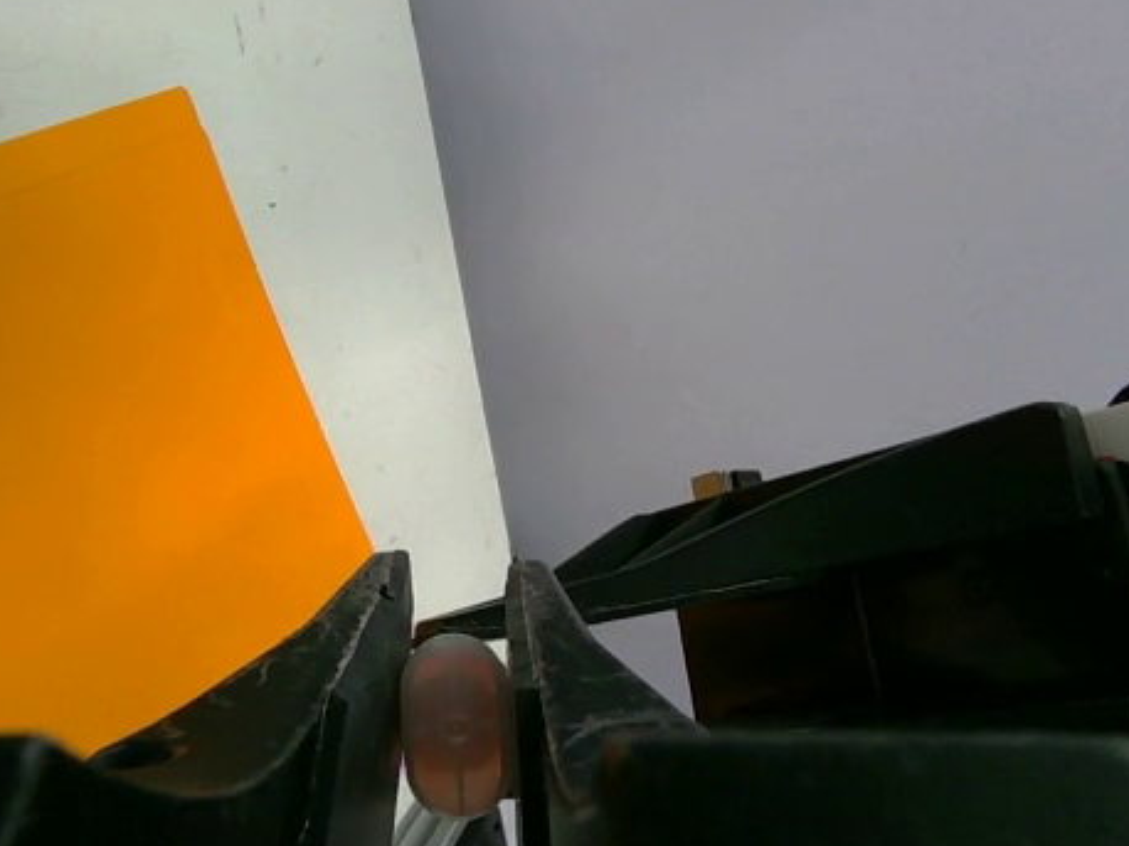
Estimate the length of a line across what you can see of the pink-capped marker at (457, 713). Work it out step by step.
True span ~ 2.2 cm
Edges: (457, 635), (457, 817)
Span in the image = 817 - 635 = 182 px
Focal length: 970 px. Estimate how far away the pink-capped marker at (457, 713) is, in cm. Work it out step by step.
Distance from the camera = focal length * true span / span in the image = 970 * 2.2 / 182 = 11.7 cm
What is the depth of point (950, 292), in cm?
58.2
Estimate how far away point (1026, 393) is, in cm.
58.6
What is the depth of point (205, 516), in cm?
34.5
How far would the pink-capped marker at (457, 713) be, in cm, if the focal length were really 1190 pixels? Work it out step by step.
Distance from the camera = focal length * true span / span in the image = 1190 * 2.2 / 182 = 14.4 cm
